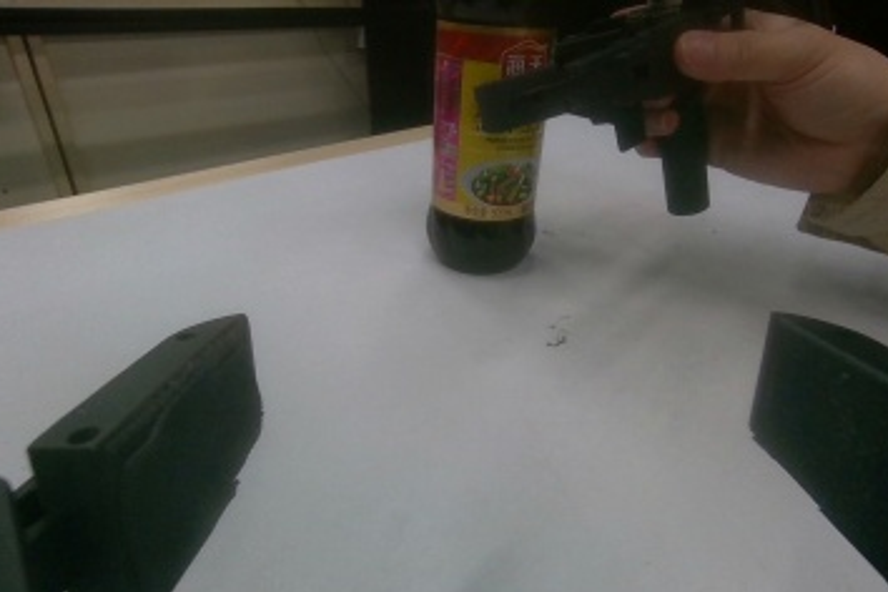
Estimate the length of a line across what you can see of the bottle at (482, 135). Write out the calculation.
Physical span ≈ 5.6 cm
Endpoints: (434, 133), (539, 138)
Apparent span = √((539 - 434)² + (138 - 133)²) = 105 px
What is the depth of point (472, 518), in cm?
17.7
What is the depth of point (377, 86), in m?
1.64
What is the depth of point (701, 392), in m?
0.24
